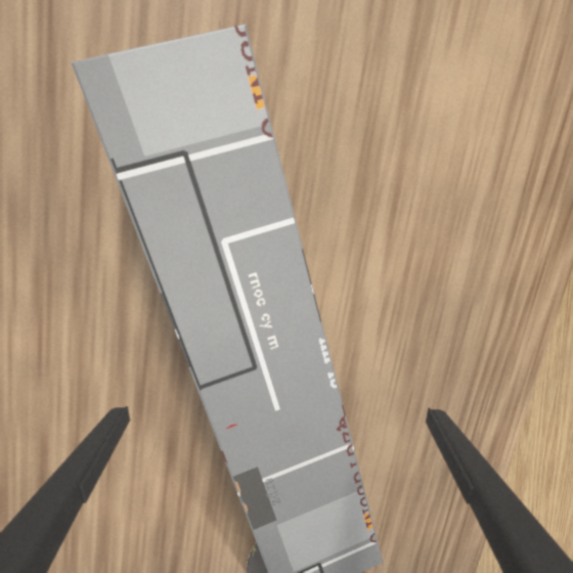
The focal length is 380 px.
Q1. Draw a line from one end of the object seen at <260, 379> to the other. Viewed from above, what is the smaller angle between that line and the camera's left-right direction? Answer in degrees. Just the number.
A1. 75

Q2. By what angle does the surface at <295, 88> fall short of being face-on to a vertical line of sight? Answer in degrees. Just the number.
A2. 0

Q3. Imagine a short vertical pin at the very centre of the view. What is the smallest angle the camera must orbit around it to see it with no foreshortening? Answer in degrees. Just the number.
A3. 71

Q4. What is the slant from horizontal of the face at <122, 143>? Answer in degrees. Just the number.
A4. 0

